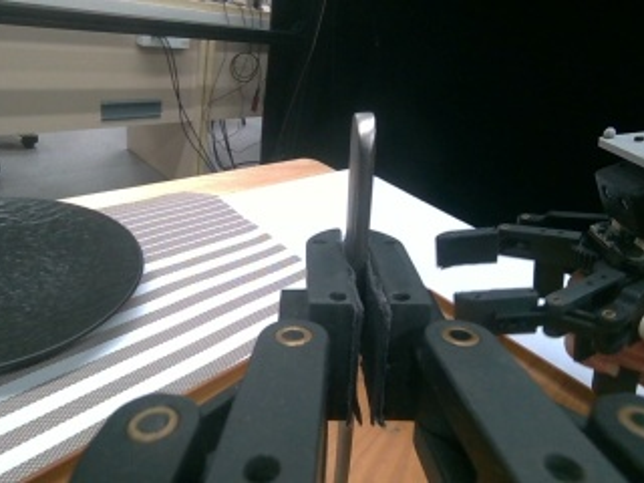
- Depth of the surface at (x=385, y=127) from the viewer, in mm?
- That's 1521 millimetres.
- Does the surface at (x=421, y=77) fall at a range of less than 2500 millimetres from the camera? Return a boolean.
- true
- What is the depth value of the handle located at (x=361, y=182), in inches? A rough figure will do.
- 3 inches, roughly.
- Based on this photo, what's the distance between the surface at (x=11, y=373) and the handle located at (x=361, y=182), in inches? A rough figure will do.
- About 11 inches apart.
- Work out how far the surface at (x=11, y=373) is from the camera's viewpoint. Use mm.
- It's 259 millimetres away.
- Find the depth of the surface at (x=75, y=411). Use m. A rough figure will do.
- 0.25 metres from the camera.
